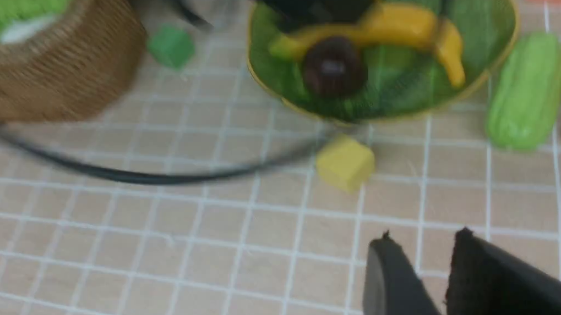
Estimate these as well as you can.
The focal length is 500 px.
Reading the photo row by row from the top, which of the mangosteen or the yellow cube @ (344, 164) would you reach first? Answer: the mangosteen
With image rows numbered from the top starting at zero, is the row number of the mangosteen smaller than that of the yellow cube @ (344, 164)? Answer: yes
